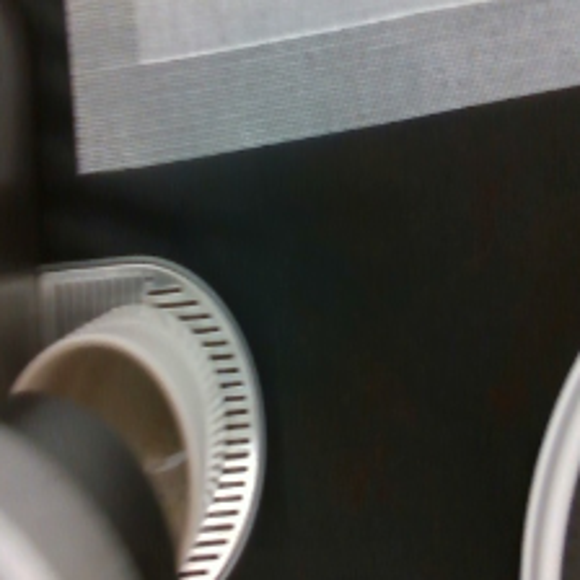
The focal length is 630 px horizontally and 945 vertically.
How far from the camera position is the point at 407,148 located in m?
0.40

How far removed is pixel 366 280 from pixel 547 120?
0.430 feet

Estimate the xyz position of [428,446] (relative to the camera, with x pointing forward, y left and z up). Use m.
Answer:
(0.408, -0.083, -0.067)

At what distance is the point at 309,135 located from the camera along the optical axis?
1.312 ft

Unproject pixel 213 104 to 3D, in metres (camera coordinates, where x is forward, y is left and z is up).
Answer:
(0.398, 0.054, 0.078)

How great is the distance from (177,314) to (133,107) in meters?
0.09

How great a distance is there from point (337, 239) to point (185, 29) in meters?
0.13

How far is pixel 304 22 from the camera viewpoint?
0.40 meters

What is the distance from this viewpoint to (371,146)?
401 mm

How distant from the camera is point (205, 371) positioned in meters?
0.37

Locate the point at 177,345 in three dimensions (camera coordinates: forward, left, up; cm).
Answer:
(35.5, 6.8, -2.0)

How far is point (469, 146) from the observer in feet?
1.32

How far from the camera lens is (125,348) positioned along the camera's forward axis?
0.29 meters

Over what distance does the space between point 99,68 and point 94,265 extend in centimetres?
8.3

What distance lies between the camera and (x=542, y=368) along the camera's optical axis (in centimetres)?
40.7

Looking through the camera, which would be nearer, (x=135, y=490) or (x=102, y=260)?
(x=135, y=490)

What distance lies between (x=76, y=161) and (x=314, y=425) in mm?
184

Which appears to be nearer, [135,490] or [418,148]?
[135,490]

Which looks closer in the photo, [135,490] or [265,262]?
[135,490]

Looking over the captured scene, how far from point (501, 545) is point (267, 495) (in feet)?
0.49

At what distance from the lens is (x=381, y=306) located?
0.40 metres
